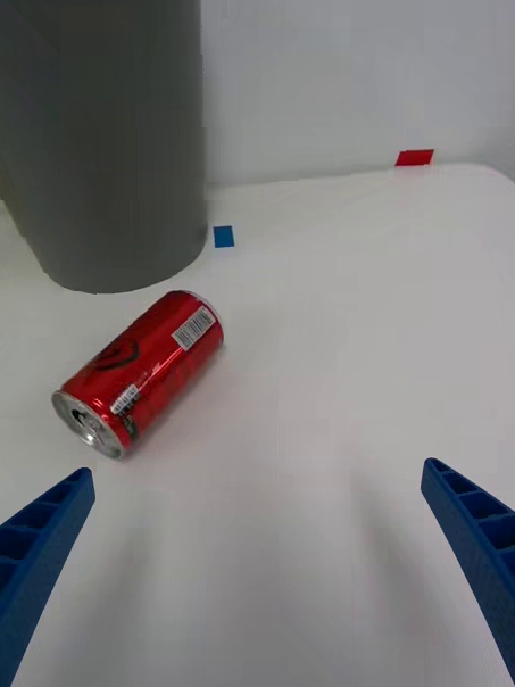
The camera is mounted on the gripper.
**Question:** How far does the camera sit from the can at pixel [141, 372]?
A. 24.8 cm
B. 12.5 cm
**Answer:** A

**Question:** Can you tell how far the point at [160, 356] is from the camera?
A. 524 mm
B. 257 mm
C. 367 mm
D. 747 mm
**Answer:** B

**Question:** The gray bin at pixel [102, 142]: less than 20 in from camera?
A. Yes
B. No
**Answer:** A

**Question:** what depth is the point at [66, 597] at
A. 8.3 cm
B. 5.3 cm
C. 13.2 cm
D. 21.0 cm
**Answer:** D

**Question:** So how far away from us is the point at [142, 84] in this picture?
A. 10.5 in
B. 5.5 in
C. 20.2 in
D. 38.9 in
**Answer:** A

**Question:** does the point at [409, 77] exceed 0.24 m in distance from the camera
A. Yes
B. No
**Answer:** A

